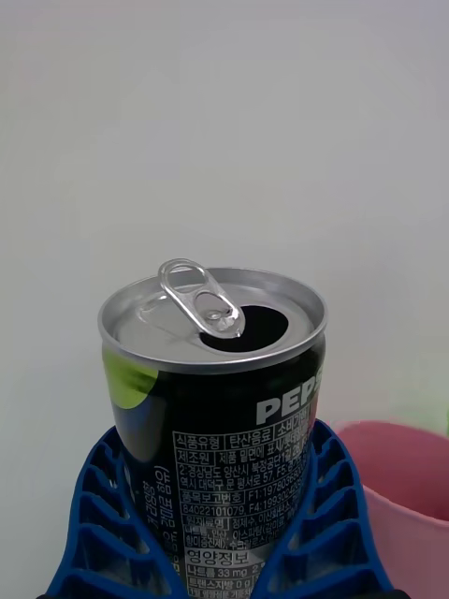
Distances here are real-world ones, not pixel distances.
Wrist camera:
distance between the point at x=390, y=123 and the point at x=407, y=174:
63 millimeters
point-to-point distance the point at x=24, y=475–the point at x=294, y=172:
404 millimeters
depth reading for the point at x=335, y=16:
388 millimeters
the point at x=407, y=174 z distance from camera:
439 millimeters
the point at x=387, y=101 vs the point at x=195, y=146 nearer:
the point at x=195, y=146
